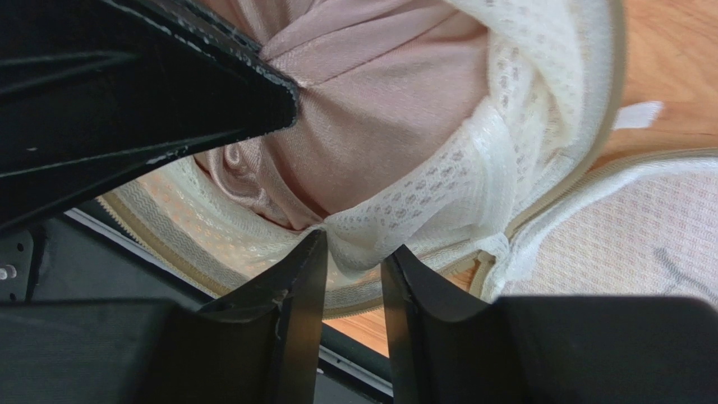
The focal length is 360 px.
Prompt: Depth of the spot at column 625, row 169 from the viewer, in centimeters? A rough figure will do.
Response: 15 cm

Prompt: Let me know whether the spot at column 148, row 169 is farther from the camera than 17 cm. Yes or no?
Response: no

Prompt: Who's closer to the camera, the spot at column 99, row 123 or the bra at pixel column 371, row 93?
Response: the spot at column 99, row 123

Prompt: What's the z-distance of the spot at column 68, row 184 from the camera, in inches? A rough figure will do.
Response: 3 in

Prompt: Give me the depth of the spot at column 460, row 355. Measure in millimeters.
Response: 45 mm

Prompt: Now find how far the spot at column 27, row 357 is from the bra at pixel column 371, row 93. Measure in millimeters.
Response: 82 mm

